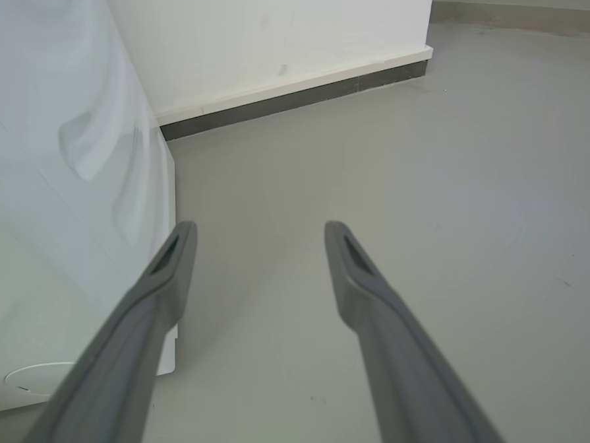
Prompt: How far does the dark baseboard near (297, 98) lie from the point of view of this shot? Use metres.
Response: Looks like 0.839 m.

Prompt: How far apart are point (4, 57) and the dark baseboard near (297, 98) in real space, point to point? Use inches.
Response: Roughly 27.6 in.

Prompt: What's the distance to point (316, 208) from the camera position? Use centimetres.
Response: Roughly 61.6 cm.

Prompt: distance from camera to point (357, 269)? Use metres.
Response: Estimated at 0.094 m.

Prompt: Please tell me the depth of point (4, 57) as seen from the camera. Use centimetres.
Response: Its depth is about 20.1 cm.

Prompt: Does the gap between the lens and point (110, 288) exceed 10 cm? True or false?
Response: true

